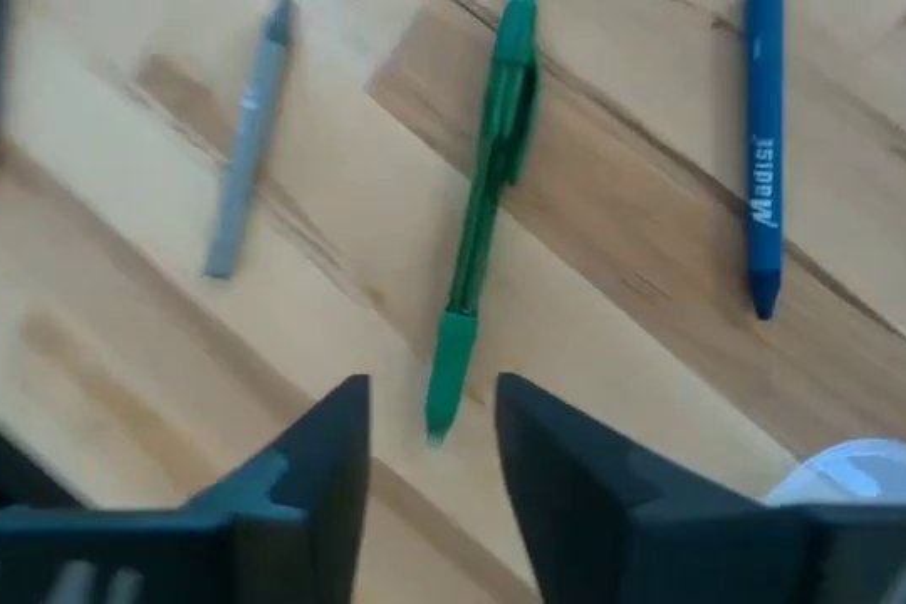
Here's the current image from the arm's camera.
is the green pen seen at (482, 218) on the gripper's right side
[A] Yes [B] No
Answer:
[A] Yes
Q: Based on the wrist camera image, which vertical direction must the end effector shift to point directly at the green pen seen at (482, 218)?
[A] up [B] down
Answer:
[A] up
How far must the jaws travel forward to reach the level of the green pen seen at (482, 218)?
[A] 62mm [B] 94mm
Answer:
[A] 62mm
